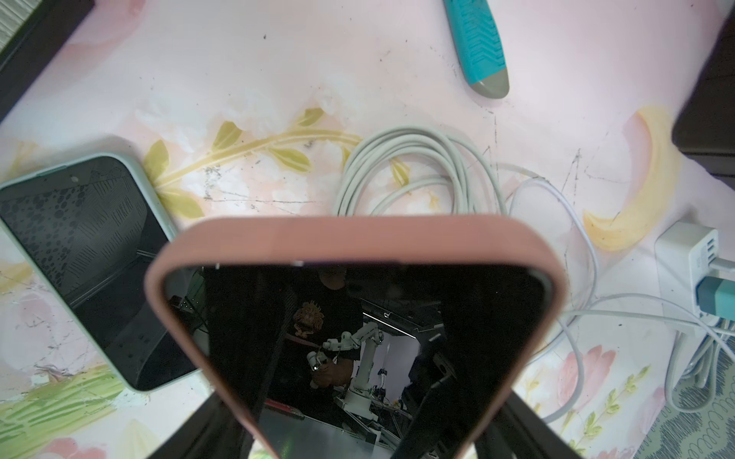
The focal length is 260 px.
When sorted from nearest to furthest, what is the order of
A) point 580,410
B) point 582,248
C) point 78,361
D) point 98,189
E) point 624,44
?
point 98,189 → point 78,361 → point 624,44 → point 582,248 → point 580,410

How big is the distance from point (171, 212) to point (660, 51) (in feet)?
1.520

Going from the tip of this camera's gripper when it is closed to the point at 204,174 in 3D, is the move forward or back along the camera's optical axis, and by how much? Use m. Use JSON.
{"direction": "forward", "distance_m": 0.078}

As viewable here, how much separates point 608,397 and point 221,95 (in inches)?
23.56

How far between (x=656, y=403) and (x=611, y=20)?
1.851 feet

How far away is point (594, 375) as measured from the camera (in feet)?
1.181

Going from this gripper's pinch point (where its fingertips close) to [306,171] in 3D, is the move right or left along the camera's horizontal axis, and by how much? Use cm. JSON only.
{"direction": "left", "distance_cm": 4.2}

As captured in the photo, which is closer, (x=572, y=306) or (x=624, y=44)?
(x=624, y=44)

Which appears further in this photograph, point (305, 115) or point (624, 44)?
point (624, 44)

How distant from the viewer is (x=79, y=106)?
0.148 m

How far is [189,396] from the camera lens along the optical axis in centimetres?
20.5

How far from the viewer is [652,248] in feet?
1.076

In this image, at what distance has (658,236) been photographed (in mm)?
326

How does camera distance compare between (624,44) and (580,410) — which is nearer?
(624,44)

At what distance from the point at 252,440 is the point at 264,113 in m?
0.167

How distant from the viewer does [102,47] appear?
0.145m

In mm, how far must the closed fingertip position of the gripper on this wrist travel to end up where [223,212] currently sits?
143

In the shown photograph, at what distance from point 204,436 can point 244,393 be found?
0.037 ft

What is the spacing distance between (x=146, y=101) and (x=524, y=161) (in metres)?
0.297

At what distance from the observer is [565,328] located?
1.026 ft

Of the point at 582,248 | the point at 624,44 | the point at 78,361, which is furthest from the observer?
the point at 582,248

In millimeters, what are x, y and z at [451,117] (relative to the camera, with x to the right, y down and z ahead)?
(73, -82, 212)

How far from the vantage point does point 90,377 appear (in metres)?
0.183

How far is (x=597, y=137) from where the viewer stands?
261 millimetres

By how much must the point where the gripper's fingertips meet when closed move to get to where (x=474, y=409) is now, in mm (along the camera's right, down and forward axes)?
(31, -2, -24)

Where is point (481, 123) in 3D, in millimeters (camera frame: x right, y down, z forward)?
(102, -80, 221)

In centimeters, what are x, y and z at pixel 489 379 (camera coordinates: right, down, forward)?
(3.1, 3.5, 6.2)
